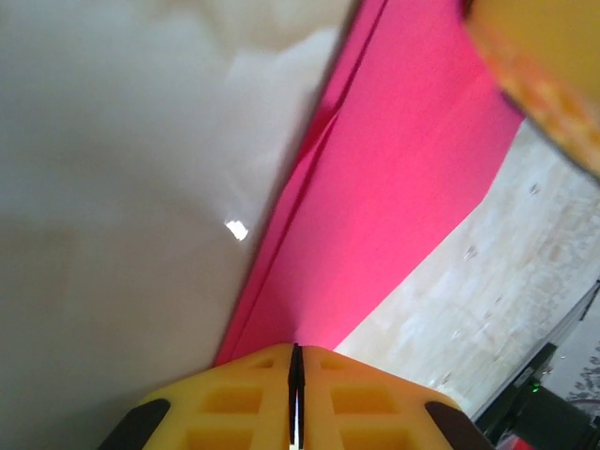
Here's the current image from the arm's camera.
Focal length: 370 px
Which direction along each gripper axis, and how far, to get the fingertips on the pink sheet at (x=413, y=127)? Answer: 0.028m to the right, 0.055m up, 0.021m forward
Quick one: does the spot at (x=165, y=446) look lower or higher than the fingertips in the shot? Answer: lower
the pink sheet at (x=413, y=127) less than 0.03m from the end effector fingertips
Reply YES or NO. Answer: NO
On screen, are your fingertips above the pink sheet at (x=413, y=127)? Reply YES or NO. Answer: NO
